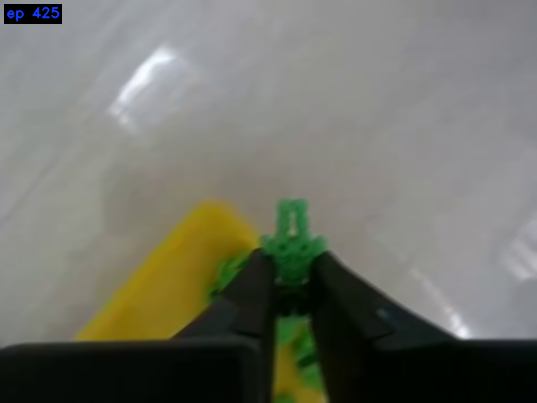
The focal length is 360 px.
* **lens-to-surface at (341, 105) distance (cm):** 20.3
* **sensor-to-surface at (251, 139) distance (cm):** 19.1
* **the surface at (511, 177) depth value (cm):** 24.4
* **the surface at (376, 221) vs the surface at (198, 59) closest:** surface at (198, 59)
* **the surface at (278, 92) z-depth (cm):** 19.2
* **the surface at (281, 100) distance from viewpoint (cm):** 19.3
